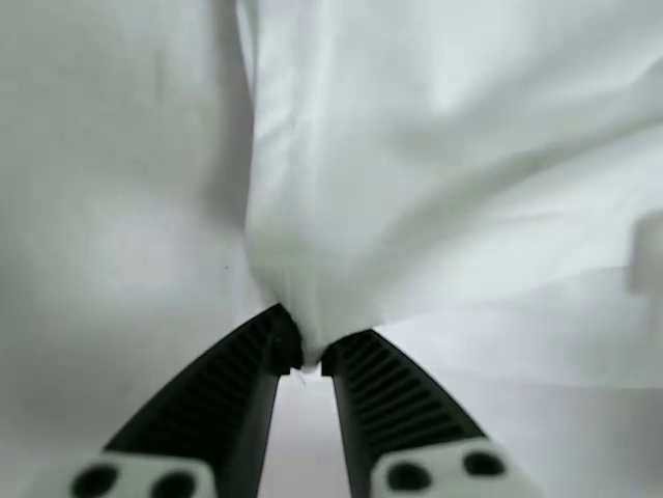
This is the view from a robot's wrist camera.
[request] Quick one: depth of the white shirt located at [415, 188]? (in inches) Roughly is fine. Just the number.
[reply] 6
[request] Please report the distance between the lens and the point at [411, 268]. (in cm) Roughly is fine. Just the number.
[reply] 15
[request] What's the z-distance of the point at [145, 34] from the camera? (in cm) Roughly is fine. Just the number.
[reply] 14
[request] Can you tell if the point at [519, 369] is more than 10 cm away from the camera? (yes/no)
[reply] yes
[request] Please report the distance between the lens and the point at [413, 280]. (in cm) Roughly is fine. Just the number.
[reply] 15
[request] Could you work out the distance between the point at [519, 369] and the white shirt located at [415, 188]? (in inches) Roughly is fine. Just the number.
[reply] 4
